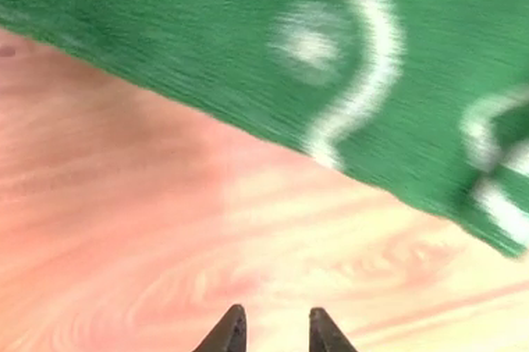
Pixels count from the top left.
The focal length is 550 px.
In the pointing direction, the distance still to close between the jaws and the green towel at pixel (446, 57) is 2.2 in.
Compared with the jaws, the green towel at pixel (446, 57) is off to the right.
